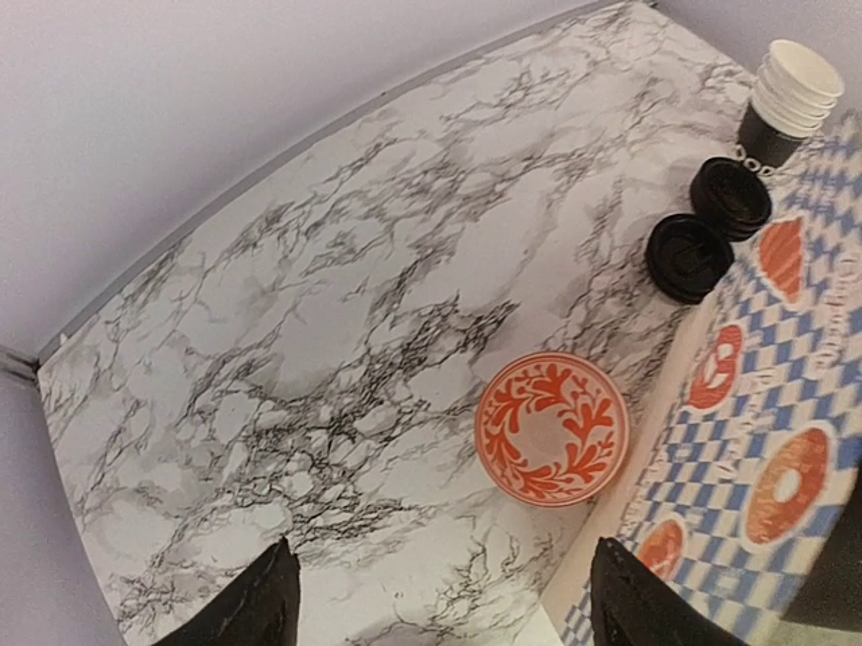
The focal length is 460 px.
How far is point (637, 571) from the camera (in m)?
0.074
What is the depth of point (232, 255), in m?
0.474
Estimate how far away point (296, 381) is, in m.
0.412
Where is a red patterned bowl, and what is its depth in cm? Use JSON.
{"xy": [552, 417], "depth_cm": 36.1}
